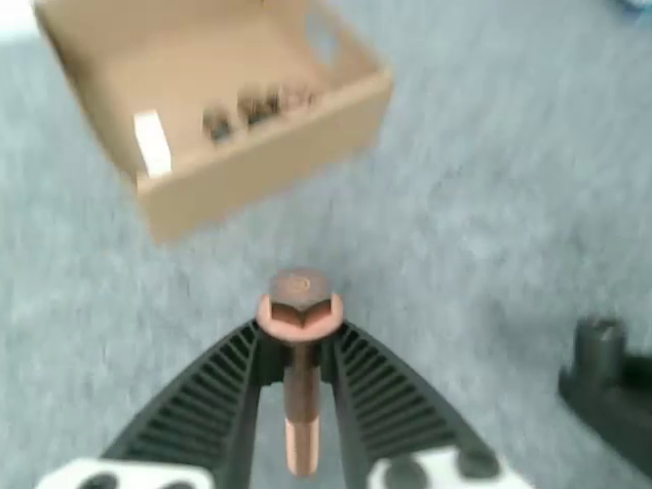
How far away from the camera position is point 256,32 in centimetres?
42.6

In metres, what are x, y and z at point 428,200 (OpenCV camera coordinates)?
(0.081, -0.034, 0.364)

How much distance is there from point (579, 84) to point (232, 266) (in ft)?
1.237

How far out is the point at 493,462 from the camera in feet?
0.243

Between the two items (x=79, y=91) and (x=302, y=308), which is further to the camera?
(x=79, y=91)

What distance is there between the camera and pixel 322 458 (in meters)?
0.265

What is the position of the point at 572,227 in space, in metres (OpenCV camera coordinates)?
(0.194, -0.013, 0.368)

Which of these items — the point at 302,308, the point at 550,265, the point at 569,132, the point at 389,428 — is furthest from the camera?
the point at 569,132

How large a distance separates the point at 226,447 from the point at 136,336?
22.8 cm

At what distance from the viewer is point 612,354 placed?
0.181 m

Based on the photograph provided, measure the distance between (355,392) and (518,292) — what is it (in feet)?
0.891

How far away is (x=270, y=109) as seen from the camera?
0.369 m

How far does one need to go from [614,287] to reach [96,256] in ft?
1.214

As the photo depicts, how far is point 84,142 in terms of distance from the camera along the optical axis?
1.158 ft

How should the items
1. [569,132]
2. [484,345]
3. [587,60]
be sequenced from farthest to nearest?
[587,60] → [569,132] → [484,345]

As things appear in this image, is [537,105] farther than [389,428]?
Yes

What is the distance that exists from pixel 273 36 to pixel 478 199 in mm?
237

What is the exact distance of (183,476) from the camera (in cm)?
7.2

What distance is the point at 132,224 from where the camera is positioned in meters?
0.325

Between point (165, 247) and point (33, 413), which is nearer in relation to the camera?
point (33, 413)

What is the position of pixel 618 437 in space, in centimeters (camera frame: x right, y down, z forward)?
(10.3, 6.8, 16.4)

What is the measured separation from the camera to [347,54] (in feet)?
1.185

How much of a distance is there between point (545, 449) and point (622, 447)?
138 millimetres
